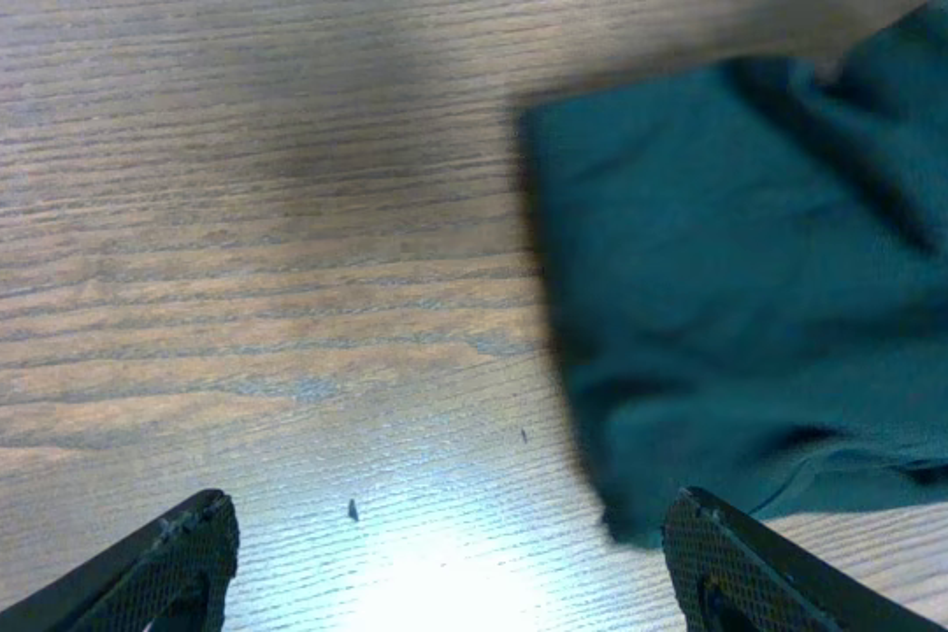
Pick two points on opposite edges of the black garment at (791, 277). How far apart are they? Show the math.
Physical span ≈ 21.9 cm
Endpoints: (766, 60), (819, 510)
Span in pixels = √((819 - 766)² + (510 - 60)²) = 453 px
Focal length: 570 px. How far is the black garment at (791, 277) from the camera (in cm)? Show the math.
Distance = focal length · physical span / span in pixels = 570 · 21.9 / 453 = 27.6 cm
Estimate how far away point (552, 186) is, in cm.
26.5
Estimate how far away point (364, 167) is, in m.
0.26
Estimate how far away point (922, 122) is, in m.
0.26
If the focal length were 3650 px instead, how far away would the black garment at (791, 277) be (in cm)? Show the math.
Distance = focal length · physical span / span in pixels = 3650 · 21.9 / 453 = 176.5 cm
